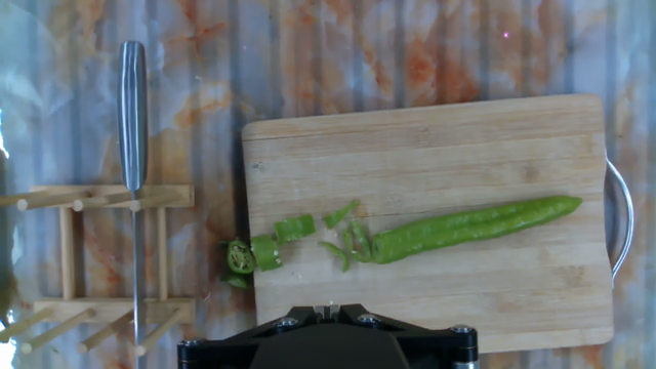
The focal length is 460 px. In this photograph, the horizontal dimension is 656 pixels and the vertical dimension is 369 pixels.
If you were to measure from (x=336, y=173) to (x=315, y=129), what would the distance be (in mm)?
47

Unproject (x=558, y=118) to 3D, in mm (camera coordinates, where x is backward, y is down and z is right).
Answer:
(-430, -67, 208)

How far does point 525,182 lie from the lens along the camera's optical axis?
432 millimetres

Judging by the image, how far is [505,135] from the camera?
432 mm

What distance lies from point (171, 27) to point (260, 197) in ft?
0.621

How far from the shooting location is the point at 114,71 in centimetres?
46.0

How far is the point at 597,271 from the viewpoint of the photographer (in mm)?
432

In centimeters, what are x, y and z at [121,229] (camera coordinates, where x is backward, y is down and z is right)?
(-46.5, 3.8, -21.1)

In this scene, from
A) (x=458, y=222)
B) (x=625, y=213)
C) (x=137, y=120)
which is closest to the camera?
(x=137, y=120)

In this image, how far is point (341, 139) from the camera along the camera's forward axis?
0.439 meters

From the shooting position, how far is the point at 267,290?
1.464 feet

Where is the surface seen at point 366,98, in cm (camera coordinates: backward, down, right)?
(-45.3, -9.0, 3.3)

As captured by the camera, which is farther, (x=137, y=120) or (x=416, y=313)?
(x=416, y=313)

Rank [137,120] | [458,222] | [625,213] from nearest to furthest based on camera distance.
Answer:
1. [137,120]
2. [458,222]
3. [625,213]

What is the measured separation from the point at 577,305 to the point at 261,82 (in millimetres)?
369

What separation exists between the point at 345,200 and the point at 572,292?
229 mm

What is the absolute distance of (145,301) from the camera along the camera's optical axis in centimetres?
46.0

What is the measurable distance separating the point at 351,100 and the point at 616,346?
0.357 m

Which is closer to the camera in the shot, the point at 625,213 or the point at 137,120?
the point at 137,120

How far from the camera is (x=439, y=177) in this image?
43.6cm

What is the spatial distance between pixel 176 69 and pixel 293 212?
0.183 m

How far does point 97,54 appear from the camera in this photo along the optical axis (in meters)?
0.460
